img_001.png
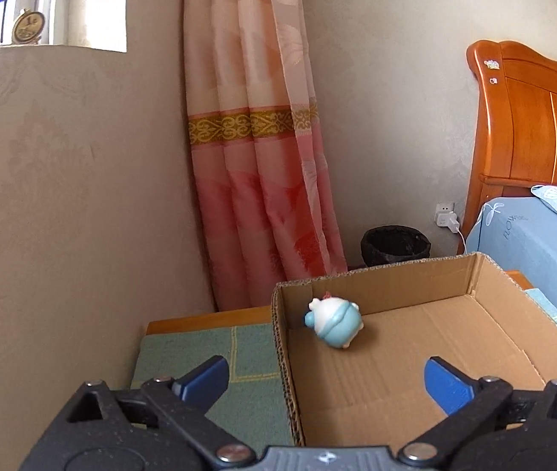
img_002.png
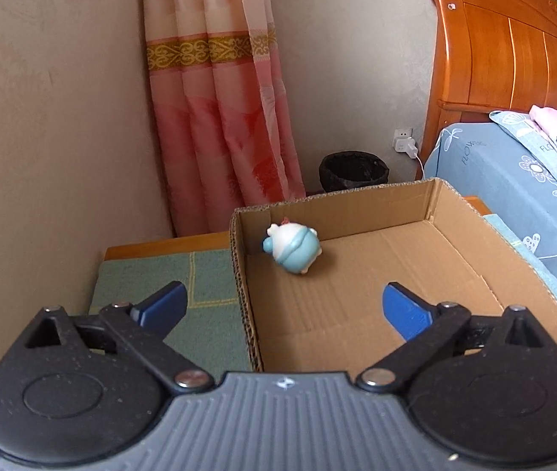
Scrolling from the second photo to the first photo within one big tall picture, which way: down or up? Up.
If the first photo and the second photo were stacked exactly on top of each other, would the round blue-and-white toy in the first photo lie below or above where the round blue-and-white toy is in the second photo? Below.
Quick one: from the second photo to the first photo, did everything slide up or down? Down.
